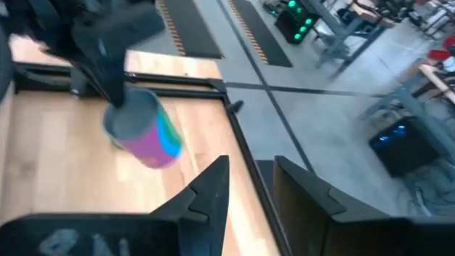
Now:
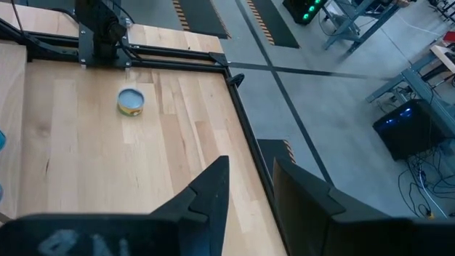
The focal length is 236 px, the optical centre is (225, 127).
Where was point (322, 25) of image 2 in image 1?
[312, 44]
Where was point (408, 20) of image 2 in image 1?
[393, 39]
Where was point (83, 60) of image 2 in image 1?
[75, 91]
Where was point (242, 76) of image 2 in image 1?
[241, 102]
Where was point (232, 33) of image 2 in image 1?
[227, 53]
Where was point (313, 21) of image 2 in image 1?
[304, 40]
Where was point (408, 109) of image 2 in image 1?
[401, 126]
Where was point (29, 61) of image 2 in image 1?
[16, 93]
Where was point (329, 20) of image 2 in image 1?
[320, 40]
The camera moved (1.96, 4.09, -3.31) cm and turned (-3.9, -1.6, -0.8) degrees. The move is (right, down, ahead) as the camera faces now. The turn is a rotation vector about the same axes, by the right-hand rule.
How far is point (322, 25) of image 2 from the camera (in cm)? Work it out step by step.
Same point in image 1: (312, 44)
Lens distortion: small
Without the rotation = (312, 44) rotated by (3.9, 1.6, 0.8) degrees = (323, 26)
Parallax in x = 323 − 322 = 1 px, too small to triangulate
Depth ≈ 362.1 cm
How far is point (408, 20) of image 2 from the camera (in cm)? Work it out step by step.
Same point in image 1: (393, 39)
Lens distortion: small
Without the rotation = (393, 39) rotated by (3.9, 1.6, 0.8) degrees = (410, 21)
Parallax in x = 410 − 408 = 2 px, too small to triangulate
Depth ≈ 498.5 cm
